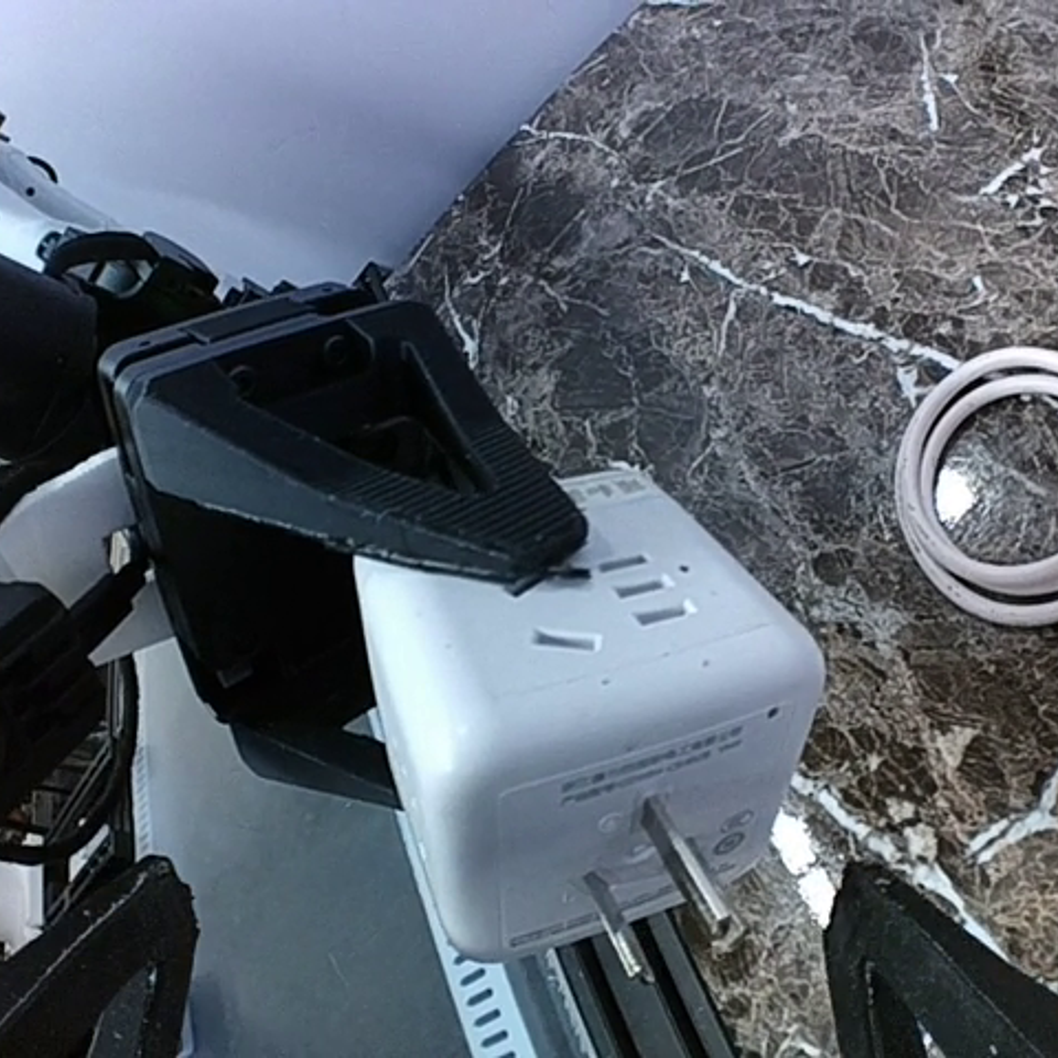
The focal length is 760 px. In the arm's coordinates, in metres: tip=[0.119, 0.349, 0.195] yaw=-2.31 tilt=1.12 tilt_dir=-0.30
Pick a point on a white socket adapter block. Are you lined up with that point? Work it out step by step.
White socket adapter block: pixel (563, 704)
Spot straight below the gripper: (523, 914)
Gap right in the picture ~ 0.021 m
Gap up in the picture ~ 0.023 m
Picture right, in the arm's axes = (cos(yaw), sin(yaw)) = (cos(-2.31), sin(-2.31)) = (-0.674, -0.739)
Picture up, in the arm's axes = (-sin(yaw), cos(yaw)) = (0.739, -0.674)
Move = gap right * picture right + gap up * picture up = 0.021 * (-0.674, -0.739) + 0.023 * (0.739, -0.674) = (0.003, -0.031) m
New position = tip + move = (0.119, 0.349) + (0.003, -0.031) = (0.122, 0.318) m
Distance to move = sqrt(0.003**2 + (-0.031)**2) = 0.031 m
Lined up (within 0.02 m)? 0.031 >= 0.02, so no
